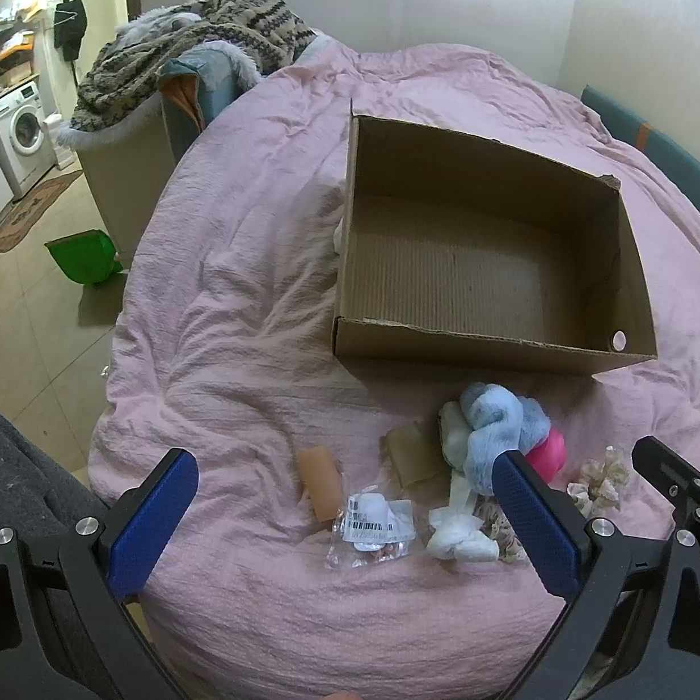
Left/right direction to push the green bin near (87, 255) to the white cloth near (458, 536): right.
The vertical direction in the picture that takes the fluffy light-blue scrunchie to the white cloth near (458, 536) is down.
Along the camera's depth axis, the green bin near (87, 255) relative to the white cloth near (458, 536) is farther.
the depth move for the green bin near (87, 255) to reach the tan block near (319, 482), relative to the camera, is closer
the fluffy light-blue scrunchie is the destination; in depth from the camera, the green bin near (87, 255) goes closer
